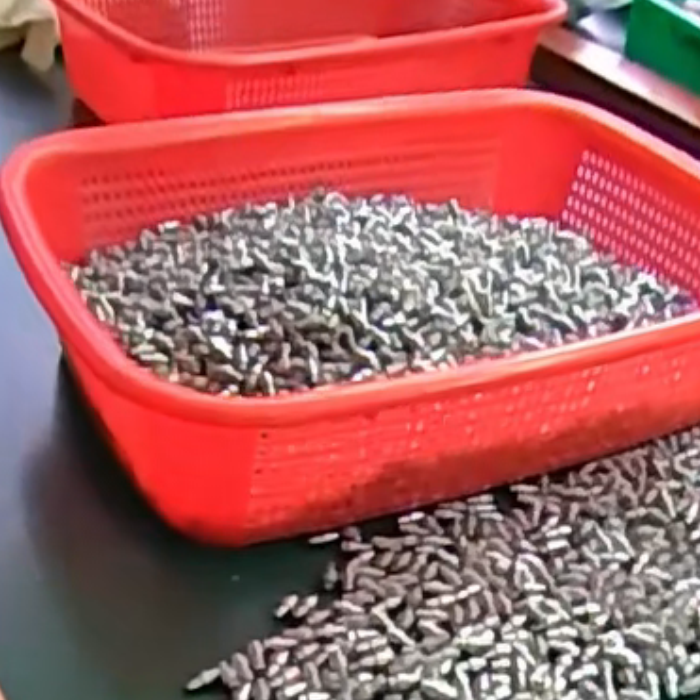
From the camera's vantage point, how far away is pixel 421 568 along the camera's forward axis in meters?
0.358

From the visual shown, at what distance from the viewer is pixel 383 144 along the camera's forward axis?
0.524 meters

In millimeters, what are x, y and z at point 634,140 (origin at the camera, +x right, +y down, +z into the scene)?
(126, -92, 501)

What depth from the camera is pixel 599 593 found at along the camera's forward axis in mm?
355

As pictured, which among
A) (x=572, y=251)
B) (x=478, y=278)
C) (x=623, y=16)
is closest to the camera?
(x=478, y=278)

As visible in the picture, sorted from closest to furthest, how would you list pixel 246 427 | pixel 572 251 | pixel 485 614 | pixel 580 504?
pixel 246 427, pixel 485 614, pixel 580 504, pixel 572 251

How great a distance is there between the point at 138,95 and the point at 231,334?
25.0 centimetres

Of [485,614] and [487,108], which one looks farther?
[487,108]

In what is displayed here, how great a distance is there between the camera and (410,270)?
0.441 meters

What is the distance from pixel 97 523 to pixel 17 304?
0.693 metres

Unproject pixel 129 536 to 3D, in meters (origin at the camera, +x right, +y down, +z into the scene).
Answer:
(-0.078, 0.066, 0.387)

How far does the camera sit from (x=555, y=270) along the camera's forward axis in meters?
0.478

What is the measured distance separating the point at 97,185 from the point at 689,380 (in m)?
0.245

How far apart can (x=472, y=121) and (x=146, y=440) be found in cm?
27.6

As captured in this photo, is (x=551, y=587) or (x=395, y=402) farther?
(x=551, y=587)

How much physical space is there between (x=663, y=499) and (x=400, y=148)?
22.1cm

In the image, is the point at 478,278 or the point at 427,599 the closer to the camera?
the point at 427,599

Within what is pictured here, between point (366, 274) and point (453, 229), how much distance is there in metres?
0.088

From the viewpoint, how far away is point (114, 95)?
0.620 meters

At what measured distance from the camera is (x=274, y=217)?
0.474 m

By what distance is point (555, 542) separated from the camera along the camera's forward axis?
371 mm

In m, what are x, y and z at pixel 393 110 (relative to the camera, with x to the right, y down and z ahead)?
(0.020, -0.111, 0.523)

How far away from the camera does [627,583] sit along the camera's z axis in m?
0.360
